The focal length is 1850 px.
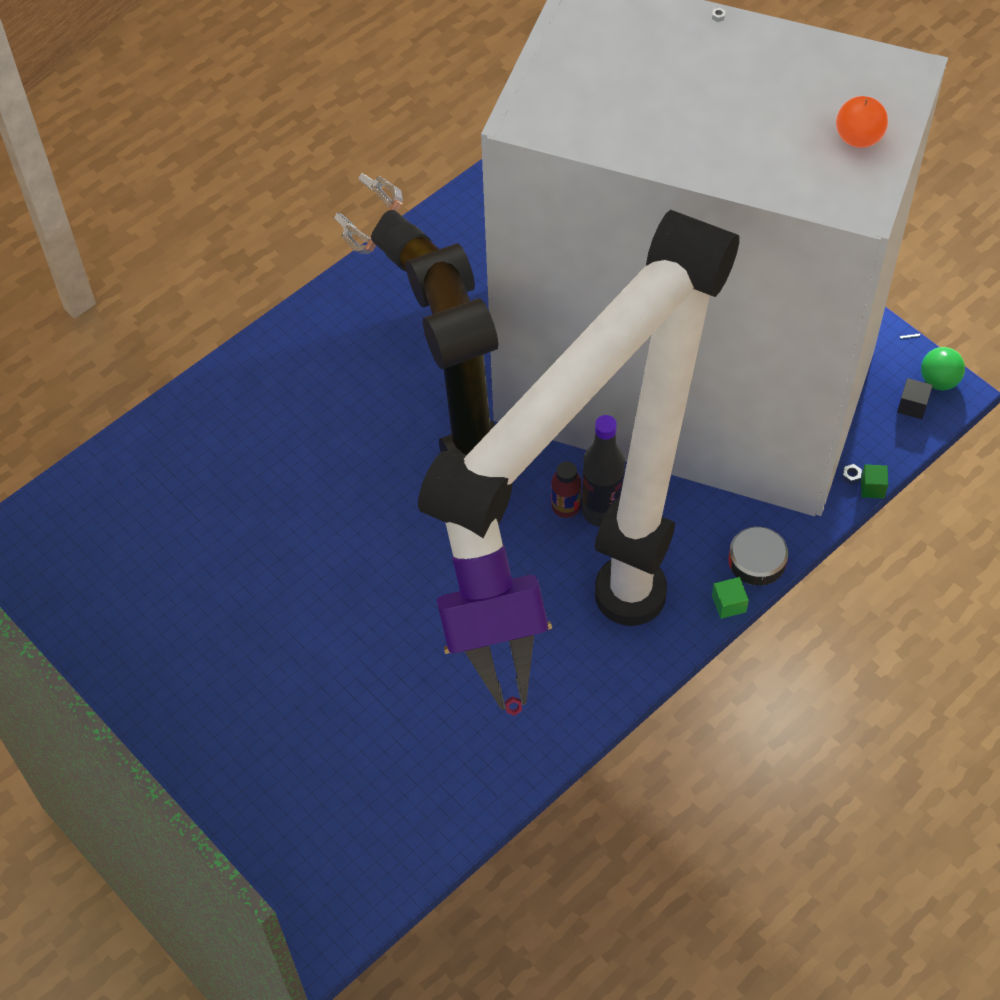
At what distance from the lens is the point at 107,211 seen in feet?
14.211

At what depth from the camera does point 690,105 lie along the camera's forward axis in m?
2.349

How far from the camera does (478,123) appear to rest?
4452mm

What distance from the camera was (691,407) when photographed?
8.705ft

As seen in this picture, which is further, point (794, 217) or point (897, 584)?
point (897, 584)

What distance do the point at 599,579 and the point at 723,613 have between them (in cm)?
18.5

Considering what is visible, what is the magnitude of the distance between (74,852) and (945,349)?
6.088 feet

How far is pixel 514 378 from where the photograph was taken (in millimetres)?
2752

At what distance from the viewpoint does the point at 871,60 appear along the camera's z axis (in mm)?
2383

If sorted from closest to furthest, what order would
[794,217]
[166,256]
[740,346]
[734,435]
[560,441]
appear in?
1. [794,217]
2. [740,346]
3. [734,435]
4. [560,441]
5. [166,256]

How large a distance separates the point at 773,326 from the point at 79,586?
108.6 cm

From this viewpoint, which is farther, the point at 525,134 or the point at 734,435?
the point at 734,435

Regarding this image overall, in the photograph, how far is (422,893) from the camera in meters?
2.477

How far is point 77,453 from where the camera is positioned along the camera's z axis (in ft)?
9.388

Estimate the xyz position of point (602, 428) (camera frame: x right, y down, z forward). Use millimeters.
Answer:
(143, -100, 2587)

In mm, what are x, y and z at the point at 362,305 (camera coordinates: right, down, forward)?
(-223, -315, 3001)

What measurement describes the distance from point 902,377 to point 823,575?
37.09 inches

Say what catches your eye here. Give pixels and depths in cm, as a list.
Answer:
- ball (943, 368): 283.7 cm
- block (874, 481): 275.8 cm
